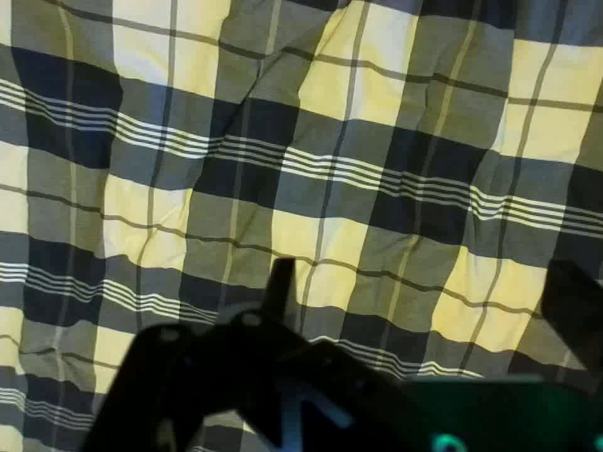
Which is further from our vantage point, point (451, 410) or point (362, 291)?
point (362, 291)

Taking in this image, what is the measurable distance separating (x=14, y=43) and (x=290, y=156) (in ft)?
1.390

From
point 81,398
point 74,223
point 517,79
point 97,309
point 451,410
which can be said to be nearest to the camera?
point 451,410

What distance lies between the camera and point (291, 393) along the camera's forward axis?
9.4 centimetres

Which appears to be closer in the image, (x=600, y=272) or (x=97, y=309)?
(x=600, y=272)

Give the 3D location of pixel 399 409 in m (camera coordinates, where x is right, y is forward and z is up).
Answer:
(0.016, 0.075, -0.030)

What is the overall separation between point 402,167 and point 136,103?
407 mm

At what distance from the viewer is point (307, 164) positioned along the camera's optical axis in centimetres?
69.1

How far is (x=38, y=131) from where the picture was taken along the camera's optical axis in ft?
2.442

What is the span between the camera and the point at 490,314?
0.704 metres

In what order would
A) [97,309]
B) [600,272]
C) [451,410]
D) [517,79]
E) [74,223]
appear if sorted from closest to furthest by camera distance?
[451,410] → [517,79] → [600,272] → [74,223] → [97,309]

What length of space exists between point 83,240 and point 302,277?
387 mm

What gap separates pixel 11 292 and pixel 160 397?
943mm

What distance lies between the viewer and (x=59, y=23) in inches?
26.33

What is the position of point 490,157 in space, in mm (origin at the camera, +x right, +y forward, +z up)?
(266, 632, 97)

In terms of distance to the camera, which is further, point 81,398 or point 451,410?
point 81,398

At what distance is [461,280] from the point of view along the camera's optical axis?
695mm

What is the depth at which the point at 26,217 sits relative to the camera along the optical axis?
2.659 ft

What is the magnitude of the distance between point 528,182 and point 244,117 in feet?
1.387

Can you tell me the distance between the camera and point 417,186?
2.192 ft

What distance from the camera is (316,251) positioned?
28.78 inches

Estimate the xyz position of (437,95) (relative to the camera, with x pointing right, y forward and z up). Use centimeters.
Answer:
(18.6, 61.8, 17.8)

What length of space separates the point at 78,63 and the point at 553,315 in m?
0.727
